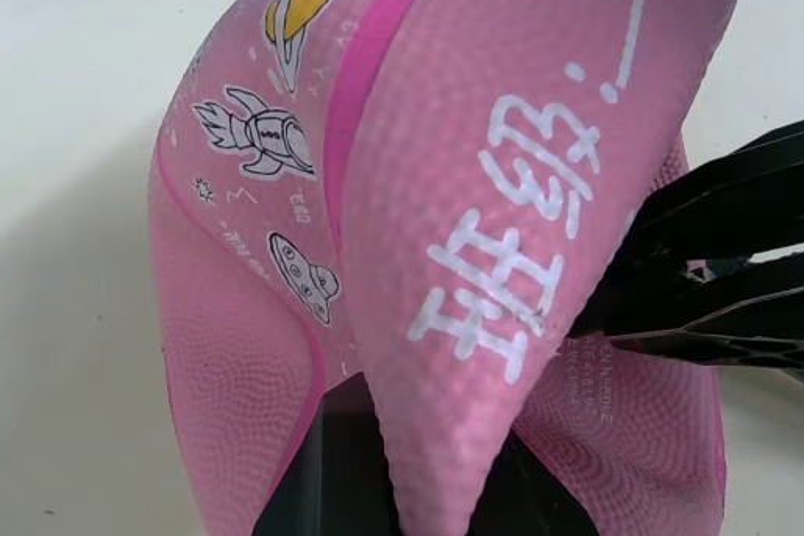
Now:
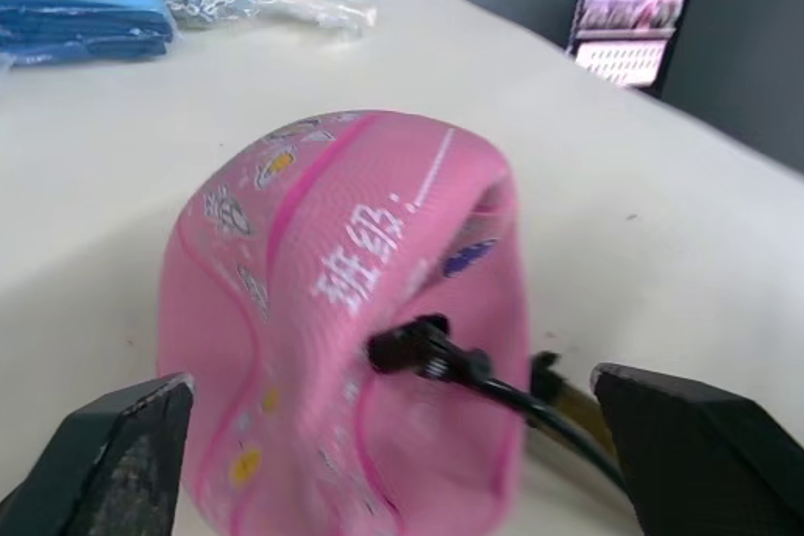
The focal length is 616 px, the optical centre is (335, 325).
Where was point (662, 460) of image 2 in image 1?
on the gripper
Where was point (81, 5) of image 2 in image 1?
out of view
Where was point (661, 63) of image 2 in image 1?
out of view
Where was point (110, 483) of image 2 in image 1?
on the gripper
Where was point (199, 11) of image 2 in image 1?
out of view
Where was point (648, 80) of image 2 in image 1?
out of view
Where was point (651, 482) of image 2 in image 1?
on the gripper
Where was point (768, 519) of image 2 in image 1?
on the gripper
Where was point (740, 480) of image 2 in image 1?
on the gripper
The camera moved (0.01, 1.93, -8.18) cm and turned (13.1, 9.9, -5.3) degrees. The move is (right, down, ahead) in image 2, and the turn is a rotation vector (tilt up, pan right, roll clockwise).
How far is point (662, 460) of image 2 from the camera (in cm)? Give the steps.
Match in image 1: it moves with the camera, so can't triangulate
Estimated depth ≈ 8.3 cm
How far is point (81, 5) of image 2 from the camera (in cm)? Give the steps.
Match in image 1: out of view, so can't triangulate
Estimated depth ≈ 43.7 cm
